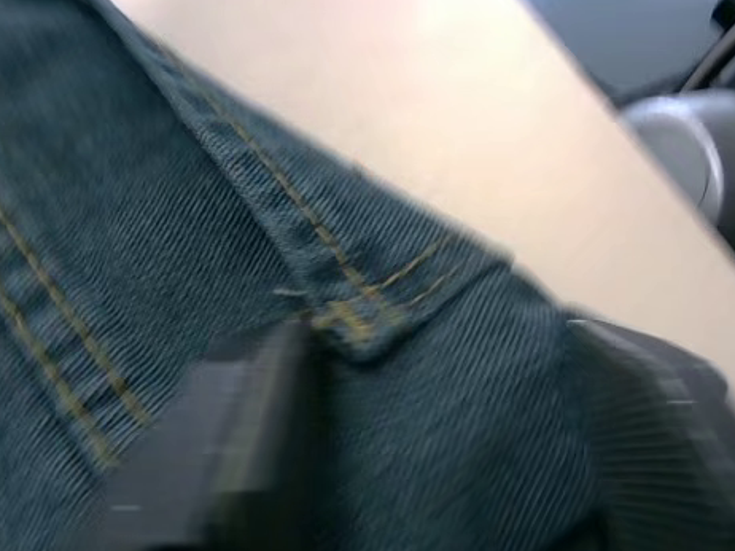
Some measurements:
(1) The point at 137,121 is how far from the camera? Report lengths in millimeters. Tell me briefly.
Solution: Estimated at 118 mm.
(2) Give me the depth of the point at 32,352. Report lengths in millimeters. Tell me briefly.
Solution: Looks like 94 mm.
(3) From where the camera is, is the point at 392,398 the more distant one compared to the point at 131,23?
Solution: No
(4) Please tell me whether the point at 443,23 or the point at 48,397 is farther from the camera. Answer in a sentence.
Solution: The point at 443,23 is the farther one.
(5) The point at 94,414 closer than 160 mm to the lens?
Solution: Yes
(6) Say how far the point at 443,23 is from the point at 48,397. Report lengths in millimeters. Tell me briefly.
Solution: Roughly 120 mm.
